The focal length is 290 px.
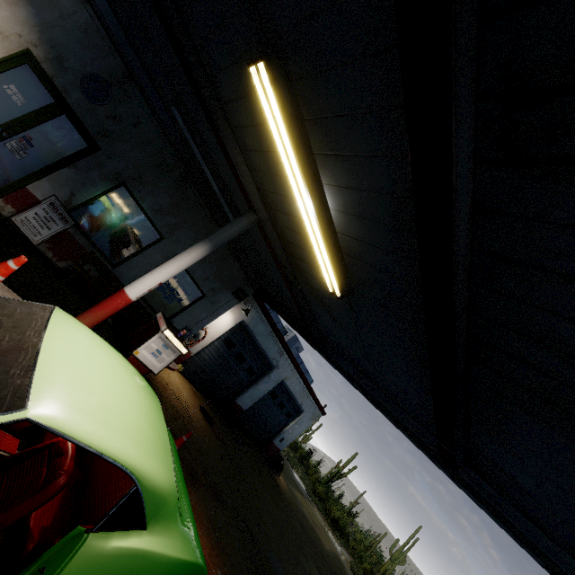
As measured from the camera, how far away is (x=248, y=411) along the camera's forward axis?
14398 millimetres

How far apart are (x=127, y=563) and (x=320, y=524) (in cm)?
2550

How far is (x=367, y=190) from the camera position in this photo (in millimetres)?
2656

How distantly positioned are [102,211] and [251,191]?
468 centimetres

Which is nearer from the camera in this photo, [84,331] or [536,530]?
[84,331]

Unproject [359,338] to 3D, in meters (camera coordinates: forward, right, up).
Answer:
(5.10, 1.28, -0.90)

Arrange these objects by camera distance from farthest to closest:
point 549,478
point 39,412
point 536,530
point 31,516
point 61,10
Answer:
point 61,10 > point 536,530 > point 549,478 > point 31,516 > point 39,412

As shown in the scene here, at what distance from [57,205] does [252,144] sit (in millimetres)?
5242

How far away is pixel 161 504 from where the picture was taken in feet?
8.05

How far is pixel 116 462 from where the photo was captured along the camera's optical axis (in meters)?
2.08

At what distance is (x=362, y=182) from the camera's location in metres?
2.66

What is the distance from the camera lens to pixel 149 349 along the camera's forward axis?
16.1ft

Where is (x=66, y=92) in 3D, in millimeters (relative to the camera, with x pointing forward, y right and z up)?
(6090, -4672, 4139)

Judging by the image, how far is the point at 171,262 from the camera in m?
4.78

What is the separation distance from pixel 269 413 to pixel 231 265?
9.46 m

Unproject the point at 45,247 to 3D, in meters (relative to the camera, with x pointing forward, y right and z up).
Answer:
(6.92, -5.83, 0.96)

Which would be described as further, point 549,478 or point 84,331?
point 549,478

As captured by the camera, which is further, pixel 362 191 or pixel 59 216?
pixel 59 216

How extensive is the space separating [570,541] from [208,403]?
11351 millimetres

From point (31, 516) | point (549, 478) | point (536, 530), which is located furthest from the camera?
point (536, 530)

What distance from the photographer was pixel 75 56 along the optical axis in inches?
234

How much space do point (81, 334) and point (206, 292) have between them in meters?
6.92

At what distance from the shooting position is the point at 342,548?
26922 millimetres
